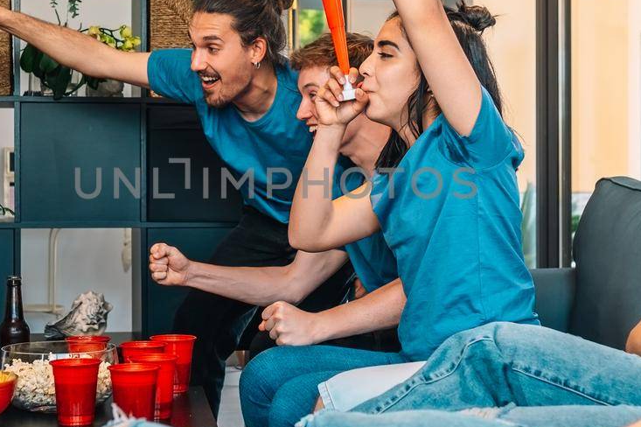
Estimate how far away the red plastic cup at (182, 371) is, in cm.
236.7
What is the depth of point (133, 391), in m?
1.961
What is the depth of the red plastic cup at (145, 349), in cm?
221.1
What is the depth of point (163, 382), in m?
2.143
